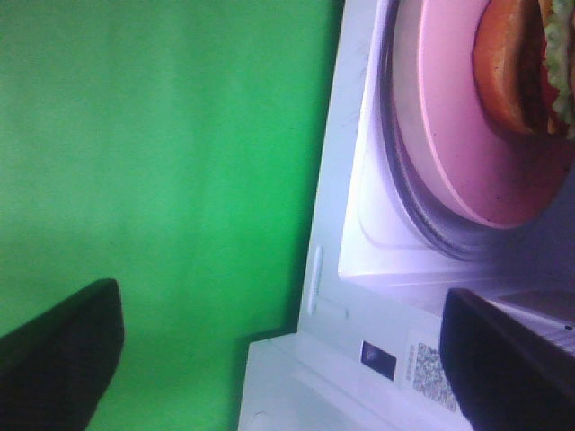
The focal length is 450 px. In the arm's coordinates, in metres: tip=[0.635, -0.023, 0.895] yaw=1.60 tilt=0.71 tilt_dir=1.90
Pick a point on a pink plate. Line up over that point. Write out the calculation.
Pink plate: at (449, 117)
Where the gripper would land: (111, 226)
Gap right in the picture ~ 0.196 m
Gap up in the picture ~ 0.054 m
Picture right, in the arm's axes = (cos(yaw), sin(yaw)) = (cos(1.60), sin(1.60)) = (-0.029, 1.000)
Picture up, in the arm's axes = (-sin(yaw), cos(yaw)) = (-1.000, -0.029)
Move = gap right * picture right + gap up * picture up = 0.196 * (-0.029, 1.000) + 0.054 * (-1.000, -0.029) = (-0.060, 0.194) m
New position = tip + move = (0.635, -0.023) + (-0.060, 0.194) = (0.575, 0.171) m
Distance to move = sqrt((-0.060)**2 + 0.194**2) = 0.203 m
Lined up before the move (within 0.02 m)? 0.203 >= 0.02, so no
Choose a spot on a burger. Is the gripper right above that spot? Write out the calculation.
Burger: at (526, 67)
Where the gripper would land: (111, 226)
Gap right in the picture ~ 0.241 m
Gap up in the picture ~ 0.086 m
Picture right, in the arm's axes = (cos(yaw), sin(yaw)) = (cos(1.60), sin(1.60)) = (-0.029, 1.000)
Picture up, in the arm's axes = (-sin(yaw), cos(yaw)) = (-1.000, -0.029)
Move = gap right * picture right + gap up * picture up = 0.241 * (-0.029, 1.000) + 0.086 * (-1.000, -0.029) = (-0.093, 0.239) m
New position = tip + move = (0.635, -0.023) + (-0.093, 0.239) = (0.542, 0.216) m
Distance to move = sqrt((-0.093)**2 + 0.239**2) = 0.256 m
Lined up (within 0.02 m)? 0.256 >= 0.02, so no
